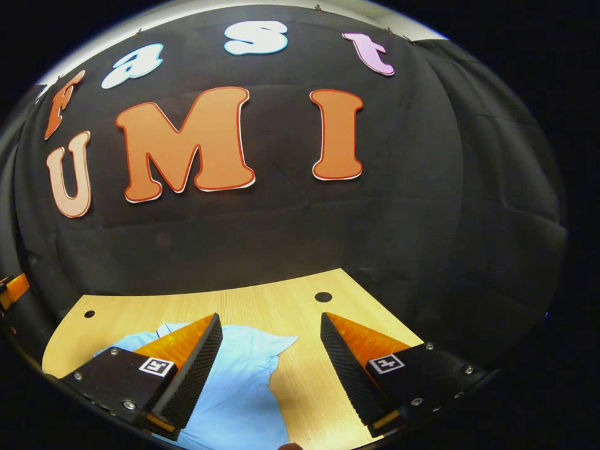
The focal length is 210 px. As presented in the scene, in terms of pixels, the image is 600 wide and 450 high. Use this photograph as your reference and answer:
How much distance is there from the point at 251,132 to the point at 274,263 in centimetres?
41.8

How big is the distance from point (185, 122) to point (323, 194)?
41.0cm

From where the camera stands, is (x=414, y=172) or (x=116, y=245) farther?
(x=414, y=172)

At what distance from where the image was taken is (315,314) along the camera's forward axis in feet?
1.57

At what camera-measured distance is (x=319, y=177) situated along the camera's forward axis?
1.682 feet

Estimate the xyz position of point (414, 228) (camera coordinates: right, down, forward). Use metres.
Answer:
(0.422, 0.011, 0.645)

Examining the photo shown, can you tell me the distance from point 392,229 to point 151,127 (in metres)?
0.79

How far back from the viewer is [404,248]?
666 mm

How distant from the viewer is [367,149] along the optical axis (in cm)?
51.7

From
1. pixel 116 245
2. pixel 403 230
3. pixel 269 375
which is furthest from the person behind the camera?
pixel 403 230

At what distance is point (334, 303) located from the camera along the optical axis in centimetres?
51.7

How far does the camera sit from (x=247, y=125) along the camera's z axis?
39.9 cm

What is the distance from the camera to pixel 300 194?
517 mm

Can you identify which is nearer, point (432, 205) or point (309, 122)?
point (309, 122)

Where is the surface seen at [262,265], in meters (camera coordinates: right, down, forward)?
(-0.111, 0.140, 0.580)

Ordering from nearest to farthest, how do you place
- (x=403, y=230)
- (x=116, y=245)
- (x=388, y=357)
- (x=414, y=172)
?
(x=388, y=357) < (x=116, y=245) < (x=414, y=172) < (x=403, y=230)

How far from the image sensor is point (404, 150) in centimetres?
54.7

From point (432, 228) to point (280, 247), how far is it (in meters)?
0.56

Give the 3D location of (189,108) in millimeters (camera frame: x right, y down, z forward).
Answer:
(-239, -314, 335)

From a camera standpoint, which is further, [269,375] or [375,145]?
[375,145]

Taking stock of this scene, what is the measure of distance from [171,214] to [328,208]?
0.42 metres

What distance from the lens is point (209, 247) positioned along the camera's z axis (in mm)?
502

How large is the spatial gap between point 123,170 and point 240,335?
55.8 cm
